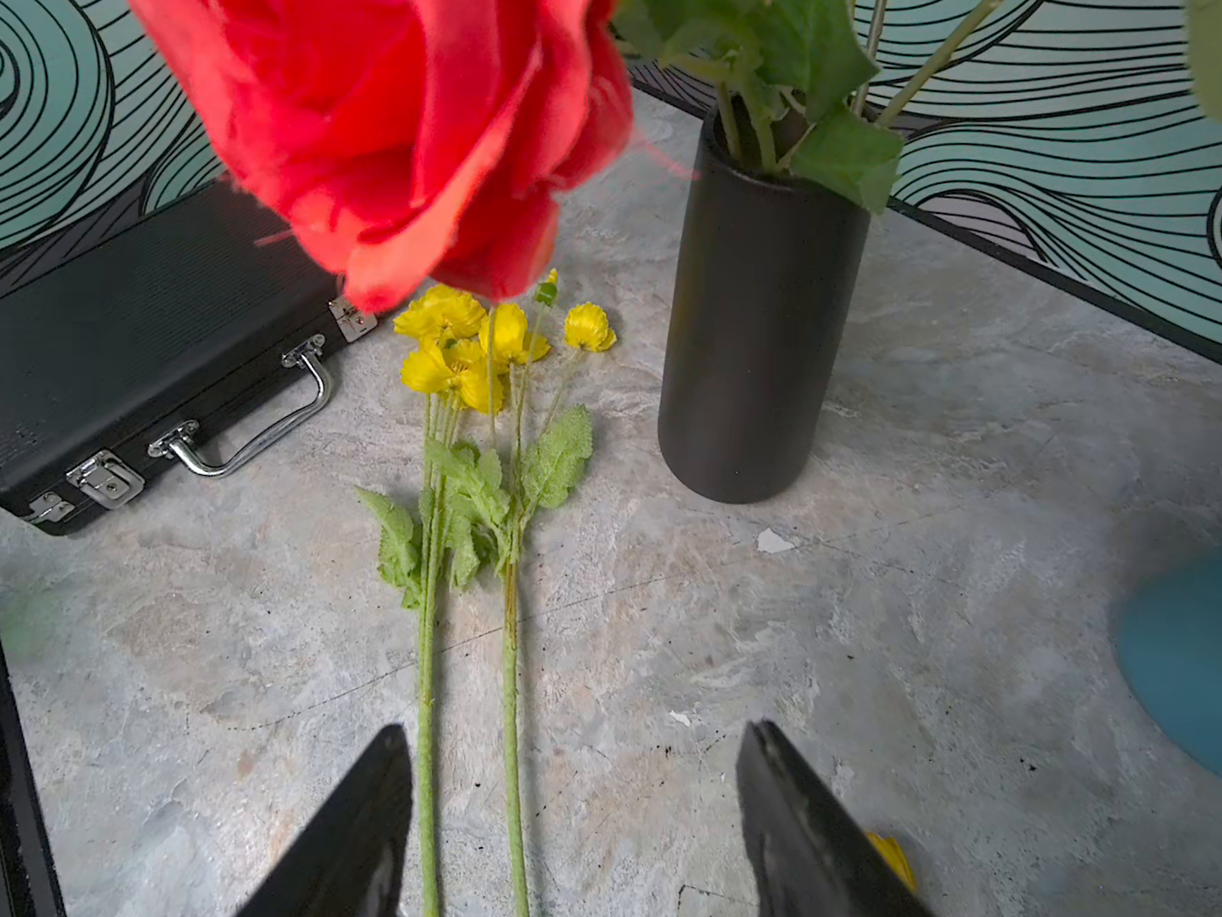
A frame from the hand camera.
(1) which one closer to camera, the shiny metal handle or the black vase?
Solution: the black vase
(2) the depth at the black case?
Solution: ~16.7 inches
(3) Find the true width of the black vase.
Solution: ~3.2 inches
